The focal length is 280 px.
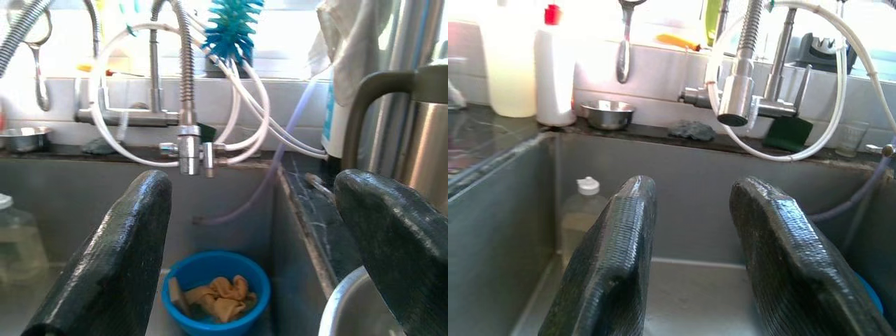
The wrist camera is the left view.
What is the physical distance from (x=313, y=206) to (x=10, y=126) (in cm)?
56.0

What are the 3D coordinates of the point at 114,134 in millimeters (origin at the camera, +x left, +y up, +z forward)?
(179, 47, 466)

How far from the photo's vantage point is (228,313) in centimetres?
41.1

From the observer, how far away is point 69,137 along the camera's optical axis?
0.532 m

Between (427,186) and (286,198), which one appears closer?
(427,186)

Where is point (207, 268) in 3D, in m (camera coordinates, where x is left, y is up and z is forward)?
(0.027, -0.182, 0.486)

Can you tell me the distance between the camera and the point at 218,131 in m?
0.487

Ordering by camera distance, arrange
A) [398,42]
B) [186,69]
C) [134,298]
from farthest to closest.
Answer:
[186,69]
[398,42]
[134,298]

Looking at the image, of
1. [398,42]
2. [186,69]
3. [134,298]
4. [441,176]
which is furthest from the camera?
[186,69]

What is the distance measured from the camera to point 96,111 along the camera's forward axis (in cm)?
44.1

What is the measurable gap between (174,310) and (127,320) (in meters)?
0.378

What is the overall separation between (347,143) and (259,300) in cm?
29.9

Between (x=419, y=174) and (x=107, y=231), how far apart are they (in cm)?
21.3

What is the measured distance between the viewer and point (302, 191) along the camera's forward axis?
0.340 meters

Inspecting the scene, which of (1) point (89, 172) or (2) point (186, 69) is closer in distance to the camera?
(2) point (186, 69)

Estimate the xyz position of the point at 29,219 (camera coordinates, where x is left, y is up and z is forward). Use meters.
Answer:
(0.329, -0.097, 0.479)

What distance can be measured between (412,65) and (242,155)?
0.556 feet

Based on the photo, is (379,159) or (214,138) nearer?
(379,159)

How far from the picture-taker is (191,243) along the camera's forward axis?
0.503 meters

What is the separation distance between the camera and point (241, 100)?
469mm

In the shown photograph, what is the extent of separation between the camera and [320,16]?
0.351 m

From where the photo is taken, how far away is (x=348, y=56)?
0.315 metres

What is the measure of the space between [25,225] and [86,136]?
0.181 metres
